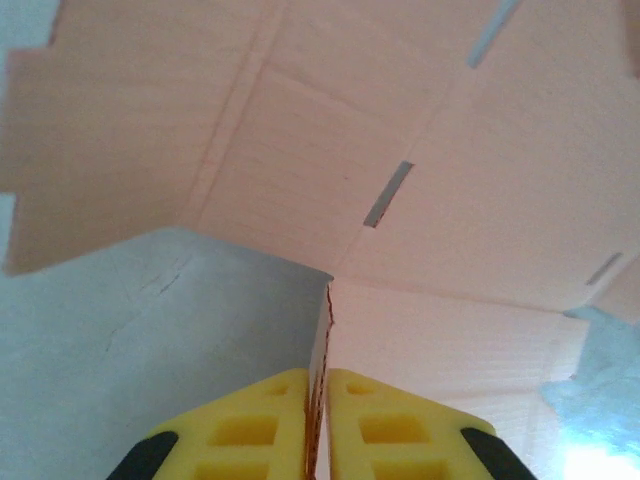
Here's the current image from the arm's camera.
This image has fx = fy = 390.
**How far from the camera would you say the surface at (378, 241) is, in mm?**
Looking through the camera, the surface at (378, 241) is about 139 millimetres away.

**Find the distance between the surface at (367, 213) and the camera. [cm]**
The distance from the camera to the surface at (367, 213) is 13.3 centimetres.

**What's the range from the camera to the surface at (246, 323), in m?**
The surface at (246, 323) is at a depth of 0.142 metres.

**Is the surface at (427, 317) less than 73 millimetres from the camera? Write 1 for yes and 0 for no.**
0

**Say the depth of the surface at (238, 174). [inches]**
The camera sees the surface at (238, 174) at a depth of 4.5 inches.

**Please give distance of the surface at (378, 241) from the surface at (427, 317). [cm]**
The estimated distance from the surface at (427, 317) to the surface at (378, 241) is 3.9 centimetres.

